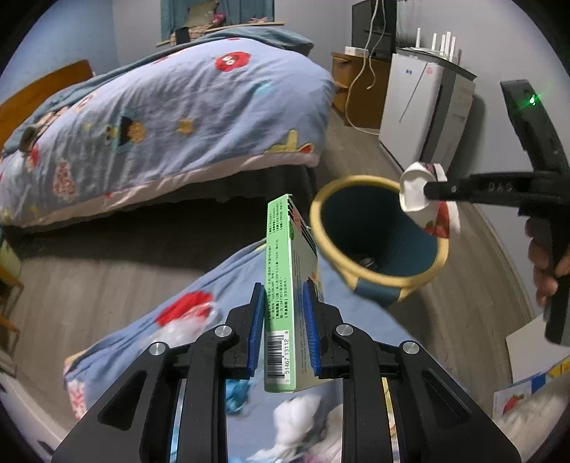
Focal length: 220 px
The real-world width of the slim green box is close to three centimetres.
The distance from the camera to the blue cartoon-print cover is thirty centimetres.
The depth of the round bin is fifty-two centimetres.
